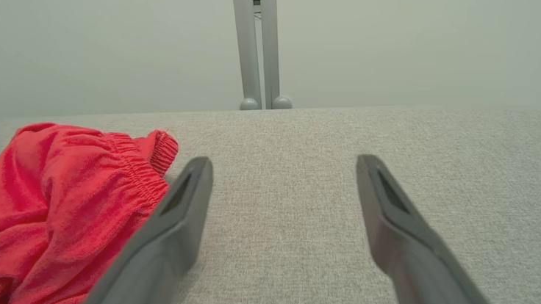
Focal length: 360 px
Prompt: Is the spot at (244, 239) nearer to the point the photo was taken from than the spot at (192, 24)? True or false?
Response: True.

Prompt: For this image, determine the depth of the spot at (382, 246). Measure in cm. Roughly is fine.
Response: 9 cm.

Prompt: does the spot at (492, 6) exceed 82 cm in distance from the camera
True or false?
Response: False.

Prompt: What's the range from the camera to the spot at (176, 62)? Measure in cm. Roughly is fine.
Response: 72 cm.

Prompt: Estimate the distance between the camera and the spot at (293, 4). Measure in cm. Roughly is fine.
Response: 66 cm.

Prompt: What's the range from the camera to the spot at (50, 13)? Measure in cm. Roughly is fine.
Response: 67 cm.

